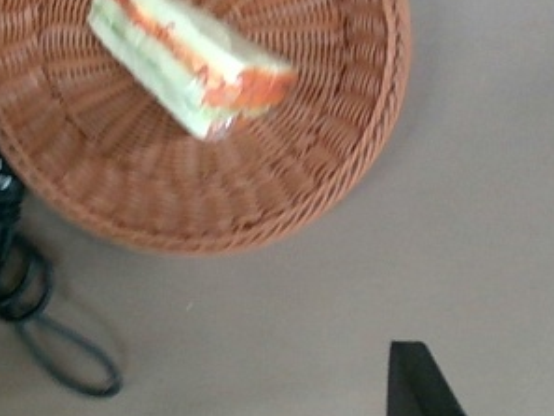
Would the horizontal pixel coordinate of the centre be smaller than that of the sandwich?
no
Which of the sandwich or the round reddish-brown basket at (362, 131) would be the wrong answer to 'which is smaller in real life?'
the round reddish-brown basket
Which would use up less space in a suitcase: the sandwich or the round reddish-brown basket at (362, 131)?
the sandwich
